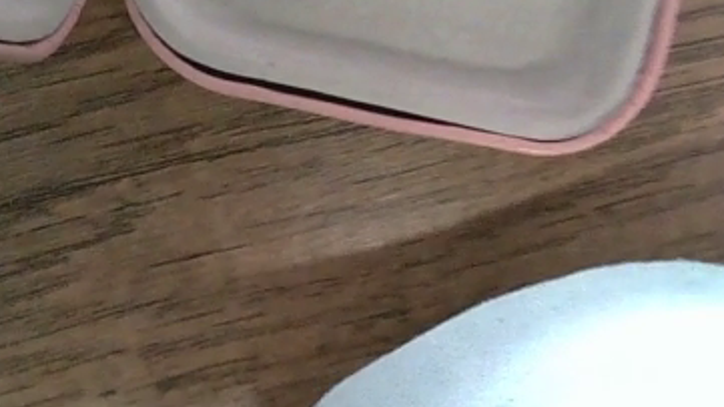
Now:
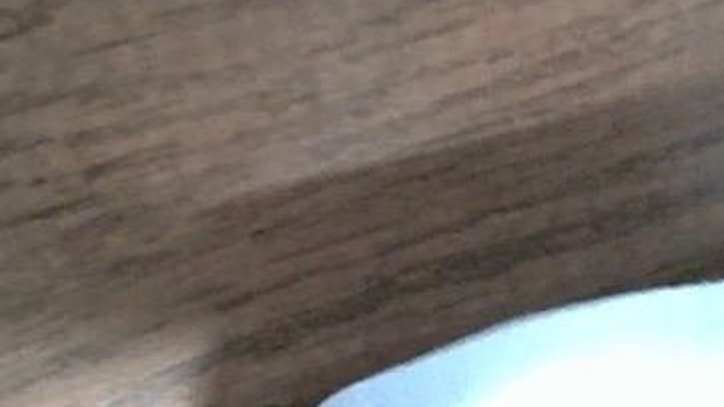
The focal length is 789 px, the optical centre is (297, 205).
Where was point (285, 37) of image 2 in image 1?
[377, 250]
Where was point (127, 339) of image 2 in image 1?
out of view
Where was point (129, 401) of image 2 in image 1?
out of view
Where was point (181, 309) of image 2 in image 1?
out of view
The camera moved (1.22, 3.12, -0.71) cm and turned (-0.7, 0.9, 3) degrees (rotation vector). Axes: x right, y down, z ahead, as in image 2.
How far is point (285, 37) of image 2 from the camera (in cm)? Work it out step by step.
Same point in image 1: (377, 250)
Lens distortion: small
With the camera's turn undone = (377, 250) rotated by (0.7, -0.9, -3) degrees = (366, 236)
Disparity in y = 236 - 37 = 199 px
Pixels from centre = 236 - 205 = 31 px
Depth = (focal length * move down - pixels from centre * move ahead) / disparity = (789 * 3.12 - 31 * (-0.71)) / 199 = (2461.68 - (-22.01)) / 199 = 2483.69 / 199 = 12.5 cm
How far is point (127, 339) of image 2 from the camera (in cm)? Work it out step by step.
Same point in image 1: out of view, so can't triangulate
Depth ~ 12.8 cm
